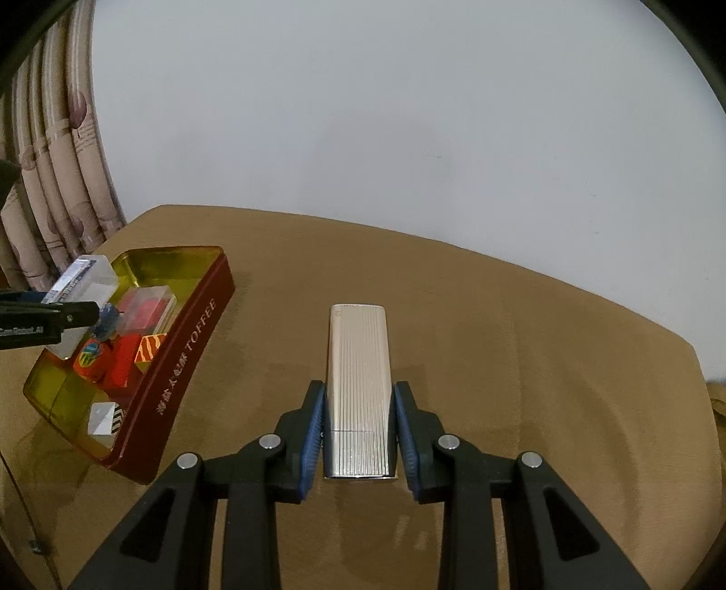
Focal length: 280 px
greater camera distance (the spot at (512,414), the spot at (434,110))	the spot at (434,110)
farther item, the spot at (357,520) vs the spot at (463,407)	the spot at (463,407)
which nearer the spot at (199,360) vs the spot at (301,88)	the spot at (199,360)
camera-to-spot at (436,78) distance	221 millimetres
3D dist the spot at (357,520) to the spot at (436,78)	398 millimetres
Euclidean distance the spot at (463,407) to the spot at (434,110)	300 millimetres
